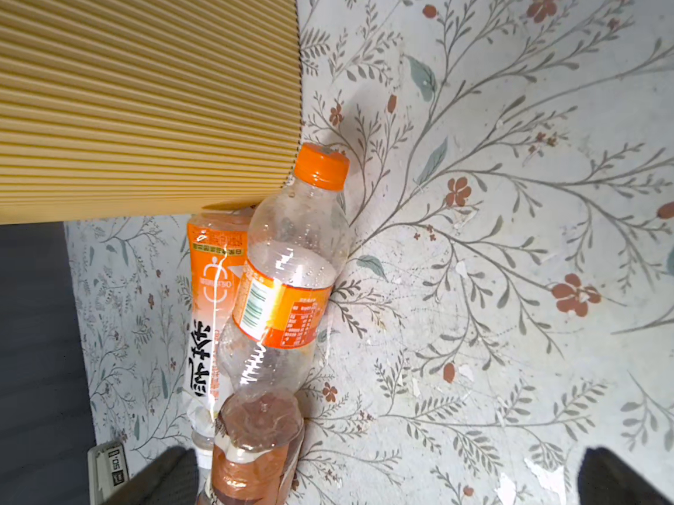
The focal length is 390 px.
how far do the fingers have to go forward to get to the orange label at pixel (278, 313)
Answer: About 12.9 centimeters.
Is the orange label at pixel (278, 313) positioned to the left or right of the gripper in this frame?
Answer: Left.
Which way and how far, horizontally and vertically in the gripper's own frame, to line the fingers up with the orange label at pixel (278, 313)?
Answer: 6.3 centimeters to the left, 5.0 centimeters down.
